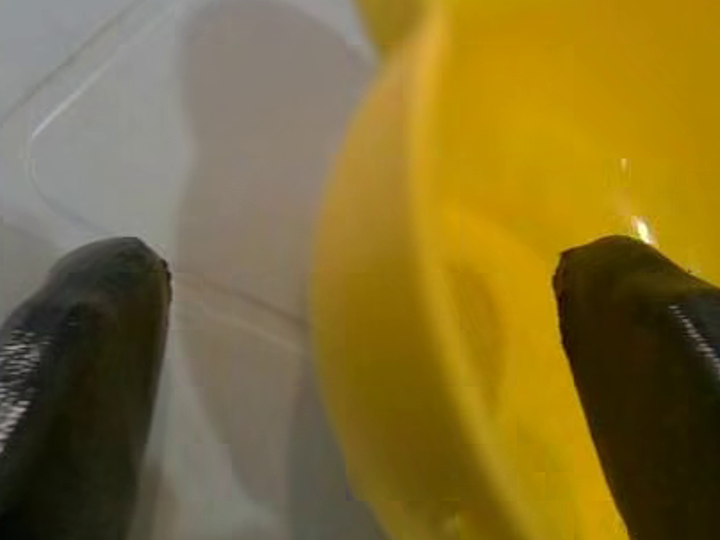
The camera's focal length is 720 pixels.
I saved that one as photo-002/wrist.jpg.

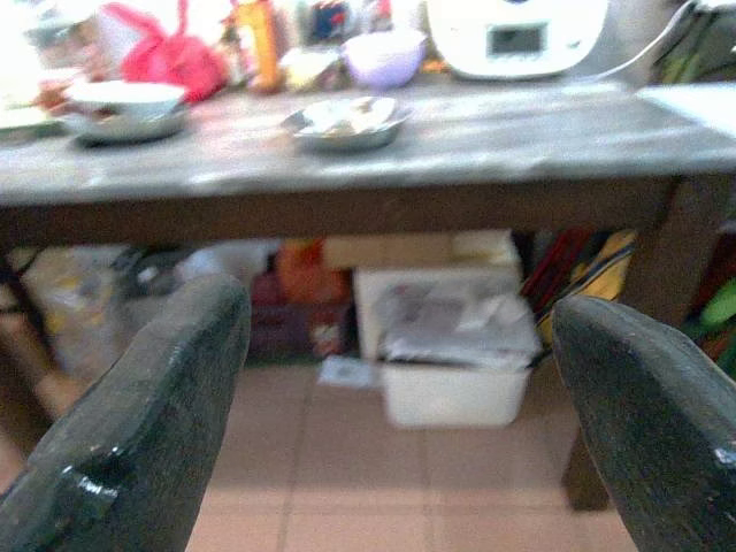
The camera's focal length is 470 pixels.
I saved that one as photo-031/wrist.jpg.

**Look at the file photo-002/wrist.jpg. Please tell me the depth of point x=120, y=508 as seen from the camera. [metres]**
0.082

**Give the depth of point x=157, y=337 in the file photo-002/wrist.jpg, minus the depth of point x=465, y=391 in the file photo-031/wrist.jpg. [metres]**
-0.895

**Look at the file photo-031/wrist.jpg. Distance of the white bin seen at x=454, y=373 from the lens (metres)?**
0.954

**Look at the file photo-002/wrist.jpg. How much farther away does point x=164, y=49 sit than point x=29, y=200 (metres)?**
0.024

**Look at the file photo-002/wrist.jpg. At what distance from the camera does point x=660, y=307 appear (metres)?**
0.075

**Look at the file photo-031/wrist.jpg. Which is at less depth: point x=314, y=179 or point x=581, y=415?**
point x=581, y=415

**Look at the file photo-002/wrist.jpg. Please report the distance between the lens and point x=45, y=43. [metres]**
0.119

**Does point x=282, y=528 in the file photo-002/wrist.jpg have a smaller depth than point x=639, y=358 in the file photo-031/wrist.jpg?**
no

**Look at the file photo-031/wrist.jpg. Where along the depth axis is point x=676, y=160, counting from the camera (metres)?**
0.484

